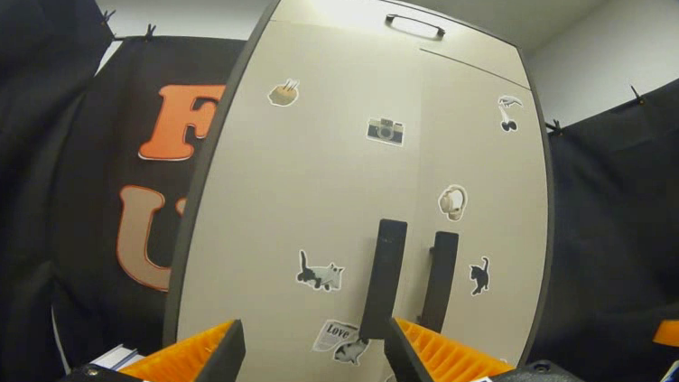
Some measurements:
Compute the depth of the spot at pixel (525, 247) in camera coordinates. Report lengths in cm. Somewhere near 36.8 centimetres.
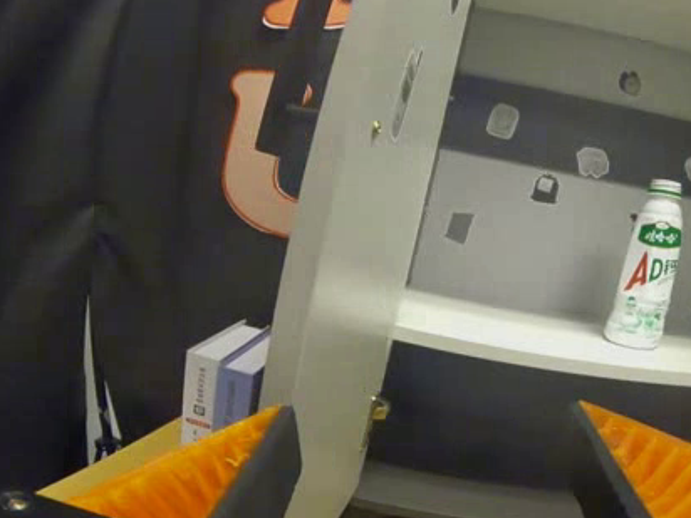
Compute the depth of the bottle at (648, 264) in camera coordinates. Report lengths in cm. Somewhere near 47.9 centimetres.
